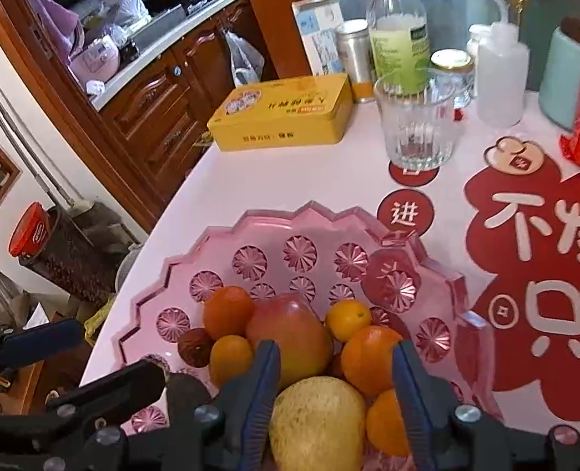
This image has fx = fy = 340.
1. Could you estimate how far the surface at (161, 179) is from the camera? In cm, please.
128.4 centimeters.
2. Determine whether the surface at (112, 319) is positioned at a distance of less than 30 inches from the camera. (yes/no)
Yes.
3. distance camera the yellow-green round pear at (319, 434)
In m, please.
0.160 meters.
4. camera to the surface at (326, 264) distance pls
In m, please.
0.261 meters.
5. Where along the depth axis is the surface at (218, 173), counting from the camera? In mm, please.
447 millimeters.
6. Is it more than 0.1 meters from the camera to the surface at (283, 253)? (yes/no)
Yes.
